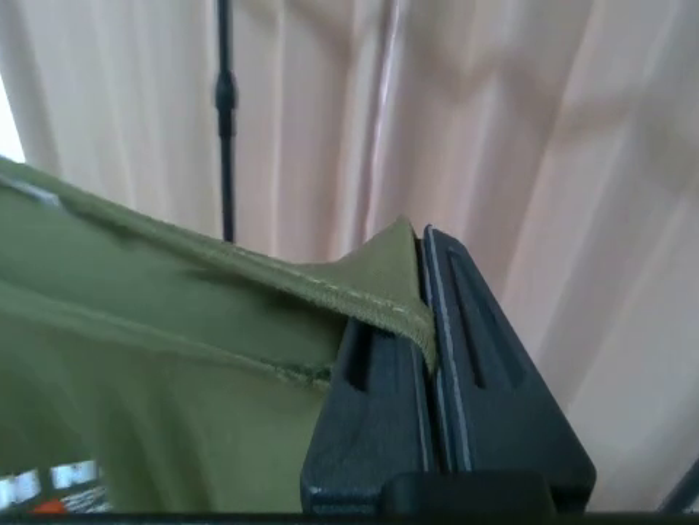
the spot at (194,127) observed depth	105 cm
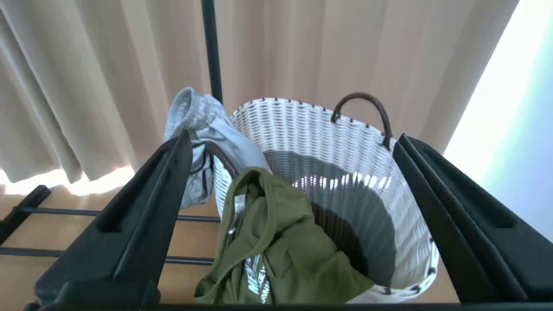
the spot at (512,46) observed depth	75 cm
